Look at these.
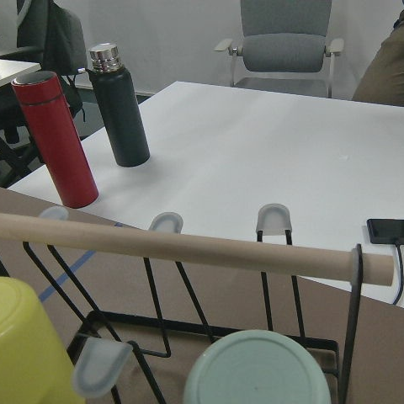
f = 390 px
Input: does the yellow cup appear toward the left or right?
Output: left
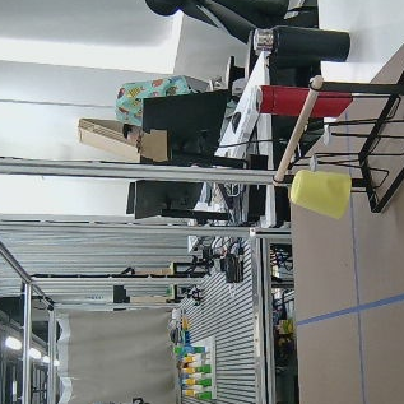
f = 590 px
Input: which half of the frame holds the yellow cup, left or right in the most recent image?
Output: right
